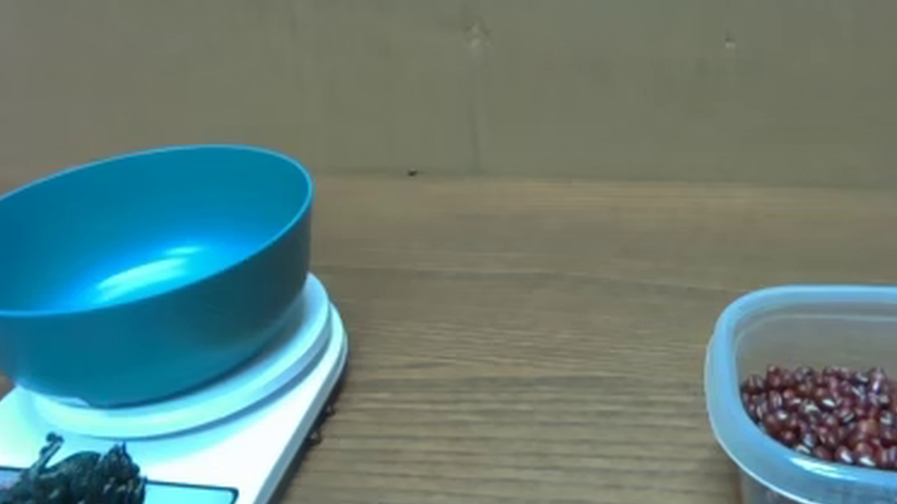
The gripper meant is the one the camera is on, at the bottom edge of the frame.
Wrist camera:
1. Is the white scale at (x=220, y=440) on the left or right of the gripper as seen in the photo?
Left.
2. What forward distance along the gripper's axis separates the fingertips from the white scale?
Approx. 7.7 in.
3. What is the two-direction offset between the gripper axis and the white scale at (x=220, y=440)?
Left by 5.3 in, then down by 6.4 in.
